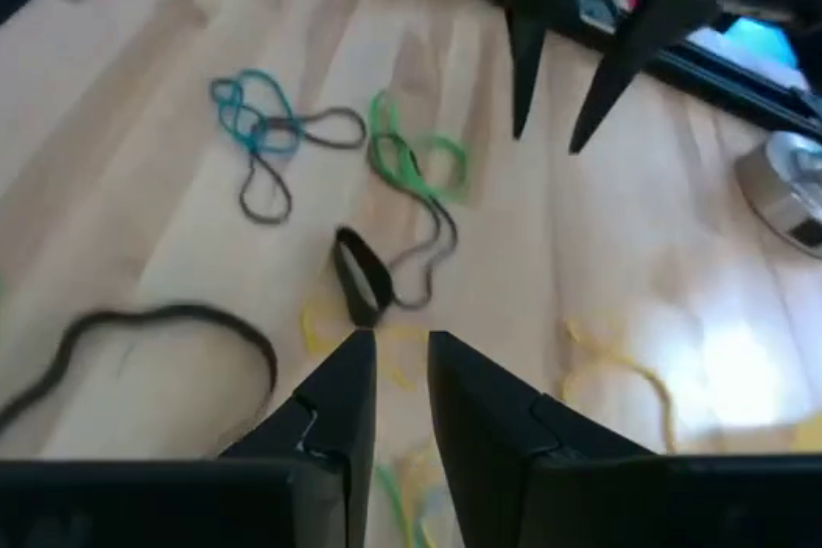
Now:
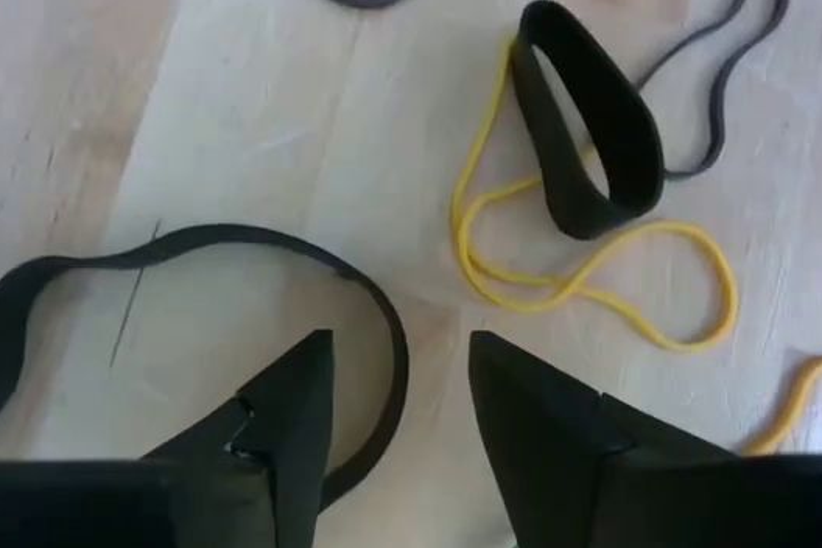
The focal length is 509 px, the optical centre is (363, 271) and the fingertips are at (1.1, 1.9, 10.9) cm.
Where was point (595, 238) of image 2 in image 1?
[373, 332]
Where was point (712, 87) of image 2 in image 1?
[426, 272]
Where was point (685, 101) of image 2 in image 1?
[415, 276]
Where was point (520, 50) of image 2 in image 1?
[335, 245]
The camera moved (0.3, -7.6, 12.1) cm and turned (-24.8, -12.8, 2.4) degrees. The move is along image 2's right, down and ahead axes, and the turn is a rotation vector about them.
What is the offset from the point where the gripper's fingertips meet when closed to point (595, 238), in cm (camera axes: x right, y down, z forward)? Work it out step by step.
Same point in image 1: (373, 332)
Lens distortion: small
Without the rotation = (373, 332) rotated by (24.8, 12.8, -2.4) degrees = (492, 100)
Disparity in y = 100 - 238 = -138 px
Pixels from centre = 100 - 271 = -171 px
Depth = (focal length * move down - pixels from centre * move ahead) / disparity = (509 * (-7.6) - (-171) * 12.1) / (-138) = (-3868.4 - (-2069.1)) / (-138) = -1799.3 / (-138) = 13.0 cm
Right of the camera = (x - centre x) * depth / focal length = (595 - 363) * 13.0 / 509 = 5.9 cm
Down from the camera = (y - centre y) * depth / focal length = (238 - 271) * 13.0 / 509 = -0.8 cm
Offset = (right, down, depth) - fingertips = (5.9, -0.8, 13.0) - (1.1, 1.9, 10.9) = (4.8, -2.7, 2.1) cm
Between the fingers? no
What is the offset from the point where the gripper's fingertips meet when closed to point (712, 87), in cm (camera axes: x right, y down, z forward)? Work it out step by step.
Same point in image 1: (426, 272)
Lens distortion: small
Without the rotation = (426, 272) rotated by (24.8, 12.8, -2.4) degrees = (557, 23)
Disparity in x = 557 - 712 = -155 px
Pixels from centre = 557 - 363 = 194 px
Depth = (focal length * move right - pixels from centre * move ahead) / disparity = (509 * 0.3 - 194 * 12.1) / (-155) = (152.7 - 2347.4) / (-155) = -2194.7 / (-155) = 14.2 cm
Right of the camera: about 9.9 cm
Down from the camera: about -5.2 cm
Offset = (right, down, depth) - fingertips = (9.9, -5.2, 14.2) - (1.1, 1.9, 10.9) = (8.8, -7.1, 3.3) cm
Between the fingers? no
